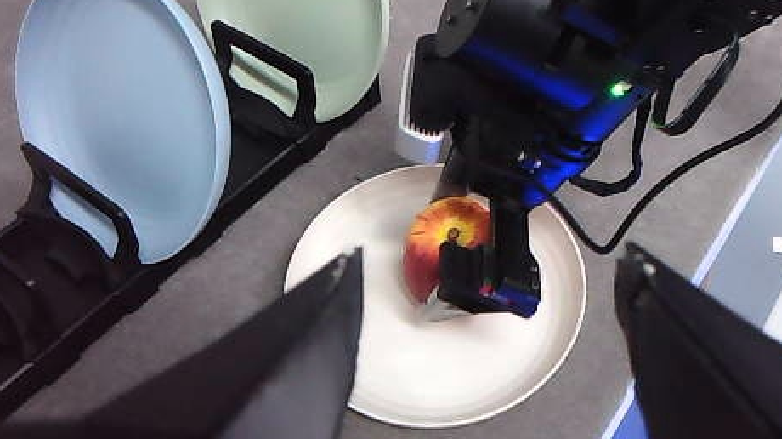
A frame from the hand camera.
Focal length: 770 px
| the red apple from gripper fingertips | 36 cm |
